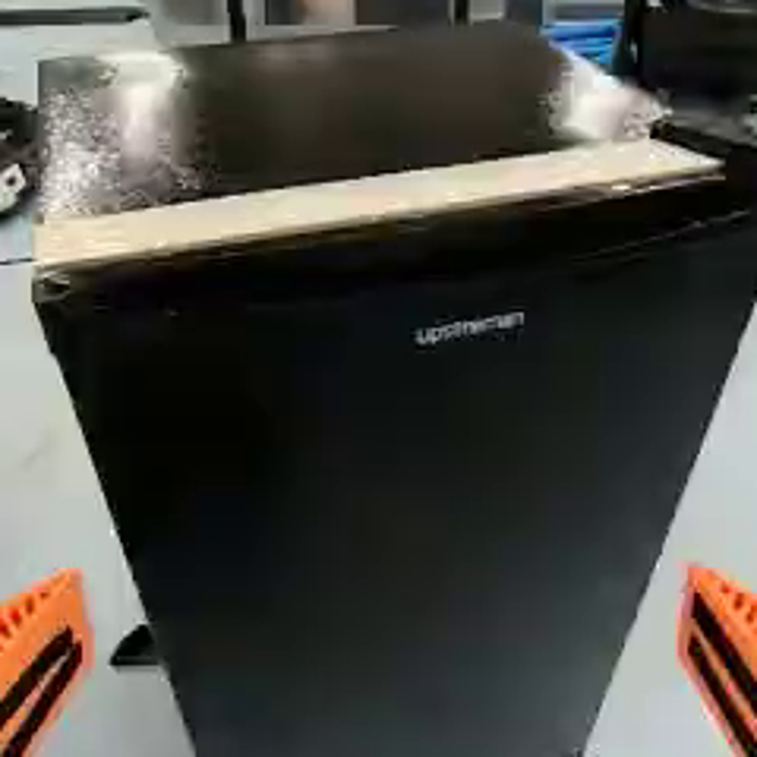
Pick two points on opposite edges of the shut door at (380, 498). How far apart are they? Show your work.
Physical size ≈ 44.1 cm
Endpoints: (137, 583), (721, 380)
Apparent size = sqrt((721 - 137)^2 + (583 - 380)^2) = 618 px
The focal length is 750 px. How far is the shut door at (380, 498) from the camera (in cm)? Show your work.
Depth = focal length * physical size / apparent size = 750 * 44.1 / 618 = 53.5 cm
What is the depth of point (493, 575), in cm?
62.3
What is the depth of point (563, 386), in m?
0.505
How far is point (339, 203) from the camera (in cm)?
43.7
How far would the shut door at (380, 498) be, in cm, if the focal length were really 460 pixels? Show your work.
Depth = focal length * physical size / apparent size = 460 * 44.1 / 618 = 32.8 cm
